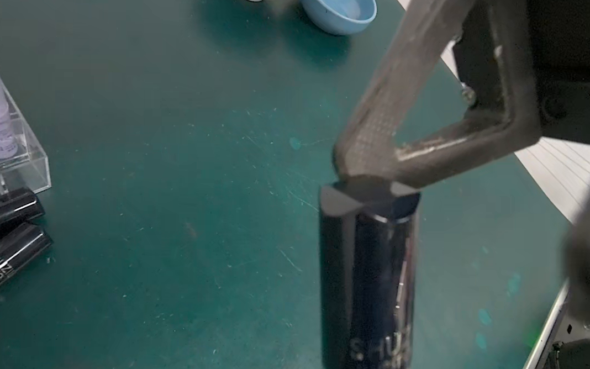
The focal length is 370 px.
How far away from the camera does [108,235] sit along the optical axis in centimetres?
29.4

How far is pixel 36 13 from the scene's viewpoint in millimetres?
360

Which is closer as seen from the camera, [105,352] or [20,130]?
[105,352]

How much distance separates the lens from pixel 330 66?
0.485 m

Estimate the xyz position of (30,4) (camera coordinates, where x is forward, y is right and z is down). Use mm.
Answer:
(362, -212, -139)

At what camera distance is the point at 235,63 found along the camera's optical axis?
1.384 feet

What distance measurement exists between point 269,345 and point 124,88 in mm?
238

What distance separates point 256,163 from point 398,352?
12.10 inches

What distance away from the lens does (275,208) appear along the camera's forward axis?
35.5cm

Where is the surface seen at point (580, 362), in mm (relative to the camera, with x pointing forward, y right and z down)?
(350, 314, 184)

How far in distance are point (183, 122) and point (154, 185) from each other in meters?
0.066

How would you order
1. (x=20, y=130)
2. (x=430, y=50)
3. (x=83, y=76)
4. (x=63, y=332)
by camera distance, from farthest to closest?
1. (x=83, y=76)
2. (x=20, y=130)
3. (x=63, y=332)
4. (x=430, y=50)

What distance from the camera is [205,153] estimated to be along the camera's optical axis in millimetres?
356

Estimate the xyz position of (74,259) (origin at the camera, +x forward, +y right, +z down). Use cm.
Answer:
(27.9, -14.2, 4.8)

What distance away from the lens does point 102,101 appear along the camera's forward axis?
0.343 metres

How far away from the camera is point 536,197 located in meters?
0.543

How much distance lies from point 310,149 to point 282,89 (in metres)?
0.075

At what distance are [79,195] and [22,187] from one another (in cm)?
3.0

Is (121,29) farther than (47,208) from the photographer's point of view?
Yes

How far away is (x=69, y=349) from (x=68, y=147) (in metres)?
0.137

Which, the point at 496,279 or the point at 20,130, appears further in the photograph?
the point at 496,279

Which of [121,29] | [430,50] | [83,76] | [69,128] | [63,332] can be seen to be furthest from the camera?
[121,29]

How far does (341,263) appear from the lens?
0.070 meters
